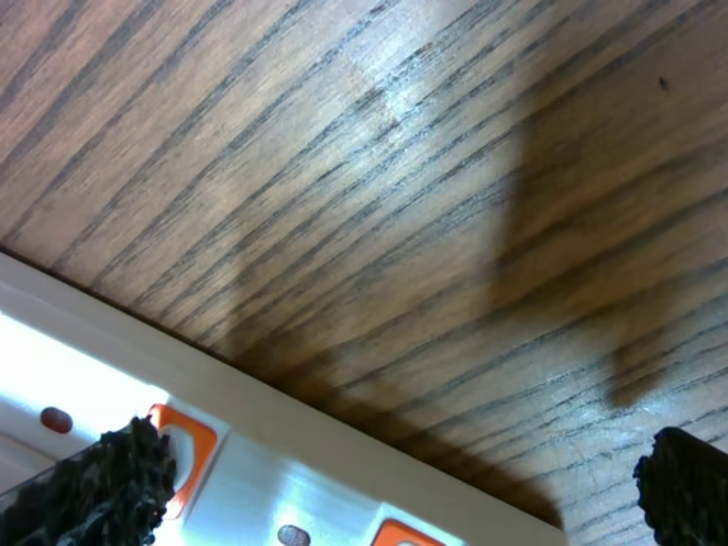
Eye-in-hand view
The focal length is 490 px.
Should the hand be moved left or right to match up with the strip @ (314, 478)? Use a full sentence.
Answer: Compared with the jaws, the strip @ (314, 478) is off to the left.
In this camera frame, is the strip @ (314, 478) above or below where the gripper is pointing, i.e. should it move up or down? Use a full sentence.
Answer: In the wrist camera image, pointing straight at the strip @ (314, 478) requires the gripper to move down.
